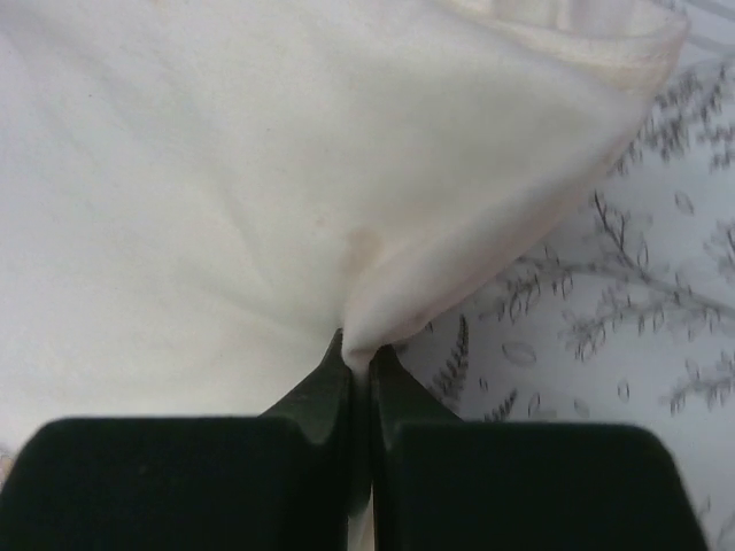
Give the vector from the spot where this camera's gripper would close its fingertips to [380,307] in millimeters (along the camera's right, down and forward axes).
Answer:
(5, -11, -17)

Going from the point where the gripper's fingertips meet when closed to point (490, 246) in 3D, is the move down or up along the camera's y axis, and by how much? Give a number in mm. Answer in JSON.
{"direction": "up", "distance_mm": 29}

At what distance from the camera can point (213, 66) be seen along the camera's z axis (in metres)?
0.147

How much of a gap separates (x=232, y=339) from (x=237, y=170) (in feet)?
0.196

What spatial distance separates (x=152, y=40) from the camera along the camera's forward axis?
0.150 meters

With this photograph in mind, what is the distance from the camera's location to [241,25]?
0.144 meters

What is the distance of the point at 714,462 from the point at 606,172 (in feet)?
0.284

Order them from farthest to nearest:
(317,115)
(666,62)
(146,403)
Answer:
(146,403), (317,115), (666,62)

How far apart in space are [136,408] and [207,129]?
0.107 metres

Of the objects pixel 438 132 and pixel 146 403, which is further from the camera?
pixel 146 403

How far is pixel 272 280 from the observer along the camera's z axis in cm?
15.6

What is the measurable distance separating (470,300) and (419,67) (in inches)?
2.81

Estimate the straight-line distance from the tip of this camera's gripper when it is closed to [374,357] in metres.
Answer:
0.034

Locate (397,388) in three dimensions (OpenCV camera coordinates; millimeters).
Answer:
(6, 22, 93)

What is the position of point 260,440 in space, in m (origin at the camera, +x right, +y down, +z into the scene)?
(-0.008, 0.012, 0.033)

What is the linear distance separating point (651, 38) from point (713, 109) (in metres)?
0.024

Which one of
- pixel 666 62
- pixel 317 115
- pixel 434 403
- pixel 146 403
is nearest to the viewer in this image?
pixel 434 403

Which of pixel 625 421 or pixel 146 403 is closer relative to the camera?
pixel 625 421

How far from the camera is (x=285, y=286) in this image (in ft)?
0.511

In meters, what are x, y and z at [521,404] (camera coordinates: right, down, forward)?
(0.047, 0.038, 0.138)

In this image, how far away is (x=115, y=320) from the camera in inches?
6.51

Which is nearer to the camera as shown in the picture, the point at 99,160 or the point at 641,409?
the point at 641,409

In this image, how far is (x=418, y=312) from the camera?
138mm

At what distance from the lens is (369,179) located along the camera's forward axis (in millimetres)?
145

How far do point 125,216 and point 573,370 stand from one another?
159 mm

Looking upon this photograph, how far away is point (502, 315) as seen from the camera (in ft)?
0.451

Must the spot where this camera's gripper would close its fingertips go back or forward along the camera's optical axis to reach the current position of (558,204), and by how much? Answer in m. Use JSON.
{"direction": "back", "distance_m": 0.021}
